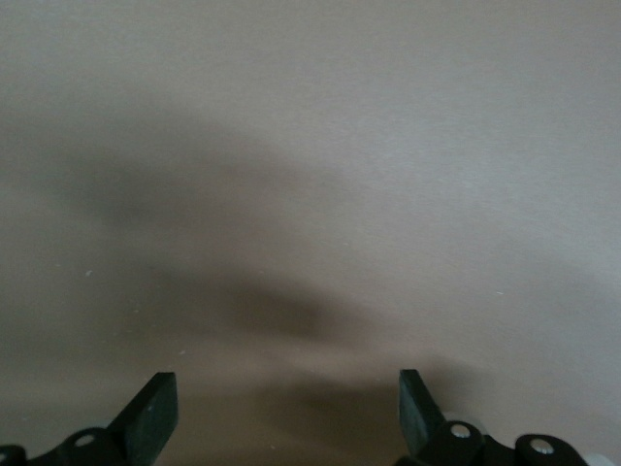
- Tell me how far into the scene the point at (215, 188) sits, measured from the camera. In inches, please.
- 7.3 inches
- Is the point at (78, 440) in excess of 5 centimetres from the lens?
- Yes
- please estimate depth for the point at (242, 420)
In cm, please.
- 21.7 centimetres
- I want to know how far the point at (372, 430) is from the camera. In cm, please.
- 22.1 centimetres
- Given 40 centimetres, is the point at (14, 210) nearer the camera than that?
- Yes
